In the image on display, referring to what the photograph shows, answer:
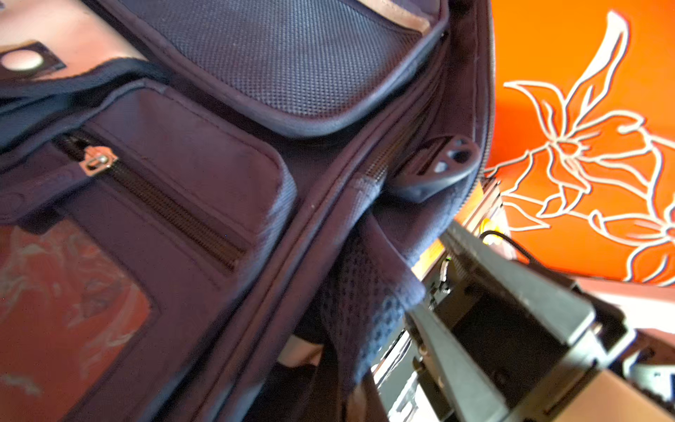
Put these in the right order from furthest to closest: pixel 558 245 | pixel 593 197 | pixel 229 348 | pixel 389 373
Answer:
pixel 558 245
pixel 593 197
pixel 389 373
pixel 229 348

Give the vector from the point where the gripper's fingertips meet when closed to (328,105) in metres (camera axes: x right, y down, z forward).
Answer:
(-0.005, -0.088, 0.002)

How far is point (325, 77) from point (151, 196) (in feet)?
0.277

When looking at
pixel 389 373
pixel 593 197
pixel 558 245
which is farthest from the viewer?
pixel 558 245

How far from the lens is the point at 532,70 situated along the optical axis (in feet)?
1.584

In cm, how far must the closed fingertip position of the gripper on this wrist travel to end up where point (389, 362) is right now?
35.7

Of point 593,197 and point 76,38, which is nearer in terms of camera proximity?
point 76,38

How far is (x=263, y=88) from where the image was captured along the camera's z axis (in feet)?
0.316

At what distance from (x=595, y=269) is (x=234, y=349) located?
0.818 metres

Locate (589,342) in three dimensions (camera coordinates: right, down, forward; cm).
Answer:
(10.9, 5.8, 10.4)

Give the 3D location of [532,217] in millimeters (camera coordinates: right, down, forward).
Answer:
(496, 35, 618)

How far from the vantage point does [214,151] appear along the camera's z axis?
3.76 inches

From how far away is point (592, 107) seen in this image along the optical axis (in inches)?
17.56

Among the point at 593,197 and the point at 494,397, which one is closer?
the point at 494,397

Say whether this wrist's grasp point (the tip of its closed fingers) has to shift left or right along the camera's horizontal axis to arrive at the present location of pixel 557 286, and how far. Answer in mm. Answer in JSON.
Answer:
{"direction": "right", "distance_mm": 96}

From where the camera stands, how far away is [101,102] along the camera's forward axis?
104 millimetres

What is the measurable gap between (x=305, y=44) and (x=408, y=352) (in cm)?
45.3

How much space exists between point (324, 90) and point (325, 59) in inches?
0.72

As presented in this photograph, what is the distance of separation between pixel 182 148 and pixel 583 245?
803 millimetres

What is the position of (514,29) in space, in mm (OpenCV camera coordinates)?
(343, -324, 473)

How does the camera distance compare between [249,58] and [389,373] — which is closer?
[249,58]

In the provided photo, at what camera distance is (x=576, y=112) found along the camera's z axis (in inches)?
18.34

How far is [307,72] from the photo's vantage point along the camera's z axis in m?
0.102

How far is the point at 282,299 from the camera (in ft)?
0.286

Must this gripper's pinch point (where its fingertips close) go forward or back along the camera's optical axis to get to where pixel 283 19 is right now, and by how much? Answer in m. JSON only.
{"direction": "forward", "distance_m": 0.021}

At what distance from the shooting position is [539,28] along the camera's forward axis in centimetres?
44.6

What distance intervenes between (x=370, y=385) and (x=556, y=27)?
2.078ft
